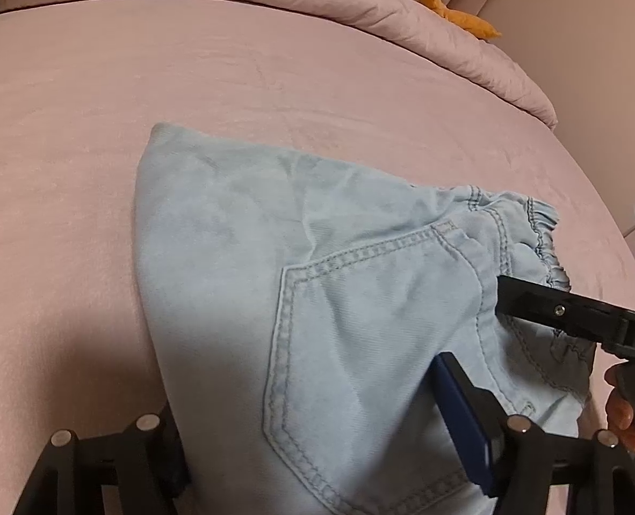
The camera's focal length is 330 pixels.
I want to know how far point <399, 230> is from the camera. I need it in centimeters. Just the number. 14.0
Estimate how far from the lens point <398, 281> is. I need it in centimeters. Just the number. 12.5
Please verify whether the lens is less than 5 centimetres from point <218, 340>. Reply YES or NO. NO
